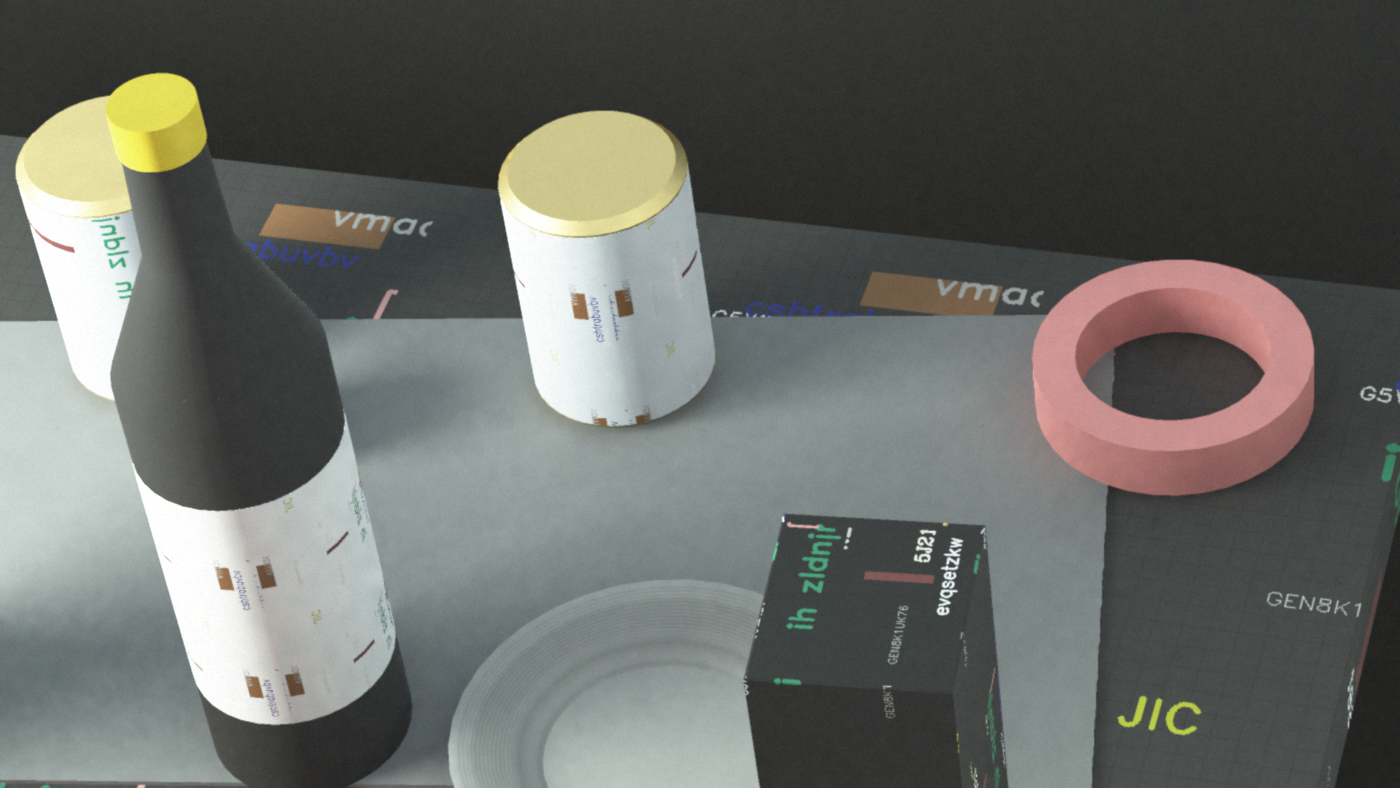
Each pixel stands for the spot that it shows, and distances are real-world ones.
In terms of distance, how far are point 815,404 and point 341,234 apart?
0.240 meters

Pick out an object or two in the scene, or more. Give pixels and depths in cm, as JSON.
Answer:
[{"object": "can", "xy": [608, 268], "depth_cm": 155.6}]

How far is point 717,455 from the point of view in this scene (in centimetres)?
160.1

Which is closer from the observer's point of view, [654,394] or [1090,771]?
[1090,771]

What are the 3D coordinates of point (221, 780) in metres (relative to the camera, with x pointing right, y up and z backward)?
(-0.178, -0.144, -1.504)

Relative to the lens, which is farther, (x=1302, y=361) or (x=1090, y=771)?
(x=1302, y=361)

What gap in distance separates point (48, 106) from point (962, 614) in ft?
3.398

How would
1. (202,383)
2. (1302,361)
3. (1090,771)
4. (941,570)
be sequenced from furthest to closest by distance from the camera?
1. (1302,361)
2. (1090,771)
3. (202,383)
4. (941,570)

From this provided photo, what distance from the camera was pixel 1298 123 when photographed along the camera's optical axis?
1.931 metres

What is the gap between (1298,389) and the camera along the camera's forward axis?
61.34 inches

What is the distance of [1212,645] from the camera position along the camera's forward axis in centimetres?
150.2

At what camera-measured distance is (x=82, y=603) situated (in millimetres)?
1580

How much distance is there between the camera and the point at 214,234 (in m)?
1.343

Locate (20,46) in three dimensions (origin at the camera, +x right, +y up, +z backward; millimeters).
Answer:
(-361, 184, -2144)

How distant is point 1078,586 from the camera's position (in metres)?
1.528

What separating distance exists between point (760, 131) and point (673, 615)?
556 mm

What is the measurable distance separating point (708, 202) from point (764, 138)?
2.33 inches

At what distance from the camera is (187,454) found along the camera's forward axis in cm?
137.5
